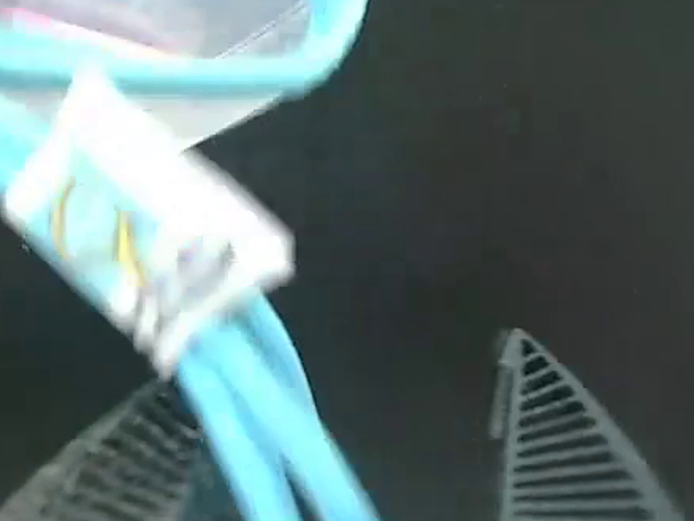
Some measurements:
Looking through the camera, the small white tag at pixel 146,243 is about 0.10m away.
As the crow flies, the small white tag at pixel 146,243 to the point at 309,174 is 0.23m.
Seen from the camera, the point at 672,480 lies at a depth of 0.33m.
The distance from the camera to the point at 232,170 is 0.32m.
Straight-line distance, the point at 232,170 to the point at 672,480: 0.24m.
